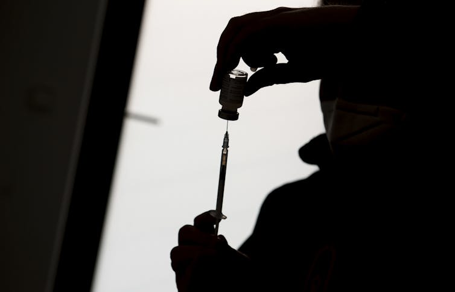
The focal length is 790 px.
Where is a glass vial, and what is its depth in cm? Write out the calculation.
Location: (232, 94)
Edge pixels: (227, 119), (237, 70)
Apparent size = √((237 - 227)² + (119 - 70)²) = 50 px
Real size ≈ 3.6 cm
Distance = focal length × real size / apparent size = 790 × 3.6 / 50 = 56.9 cm
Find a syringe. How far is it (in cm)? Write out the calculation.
Location: (221, 181)
Edge pixels: (215, 234), (226, 127)
Apparent size = √((226 - 215)² + (234 - 127)²) = 108 px
Real size ≈ 8.2 cm
Distance = focal length × real size / apparent size = 790 × 8.2 / 108 = 60.0 cm
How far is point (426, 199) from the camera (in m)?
0.484
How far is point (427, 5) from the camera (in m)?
0.467
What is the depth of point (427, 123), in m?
0.475
